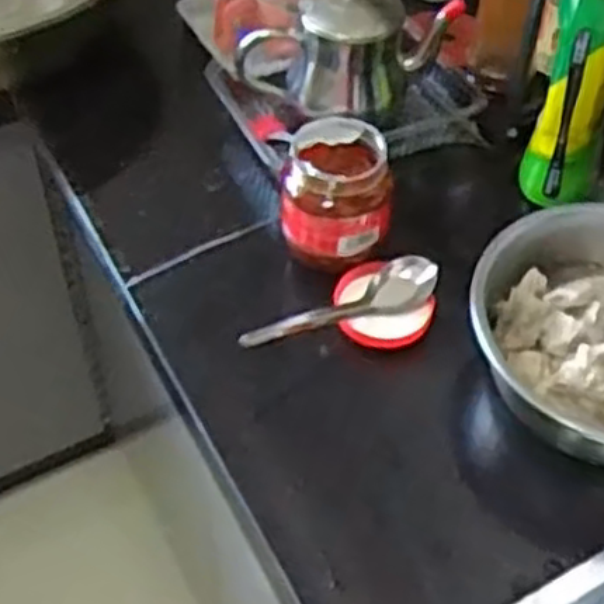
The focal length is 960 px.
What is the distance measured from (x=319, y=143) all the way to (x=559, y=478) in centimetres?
30.9

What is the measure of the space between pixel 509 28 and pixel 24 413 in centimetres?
123.2

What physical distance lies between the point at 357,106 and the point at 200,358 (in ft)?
0.86

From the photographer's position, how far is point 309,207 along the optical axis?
736 millimetres

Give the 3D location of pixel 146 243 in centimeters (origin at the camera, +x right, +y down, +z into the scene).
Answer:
(-14.0, -5.5, 88.4)

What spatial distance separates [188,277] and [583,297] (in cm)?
31.6

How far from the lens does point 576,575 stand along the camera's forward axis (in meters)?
0.61

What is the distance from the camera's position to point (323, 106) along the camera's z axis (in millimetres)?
860

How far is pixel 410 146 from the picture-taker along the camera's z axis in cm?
85.5

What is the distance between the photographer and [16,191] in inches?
50.92

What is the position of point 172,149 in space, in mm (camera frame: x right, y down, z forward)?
(-126, -150, 934)

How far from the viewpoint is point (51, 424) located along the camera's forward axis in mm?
1821

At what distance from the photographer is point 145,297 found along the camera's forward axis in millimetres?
772

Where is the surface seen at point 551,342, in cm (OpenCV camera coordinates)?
(17.7, 2.8, 67.4)

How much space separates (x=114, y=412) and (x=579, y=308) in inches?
35.22

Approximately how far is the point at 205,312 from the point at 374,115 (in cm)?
23.3

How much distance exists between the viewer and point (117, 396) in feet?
4.65

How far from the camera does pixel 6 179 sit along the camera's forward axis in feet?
4.12
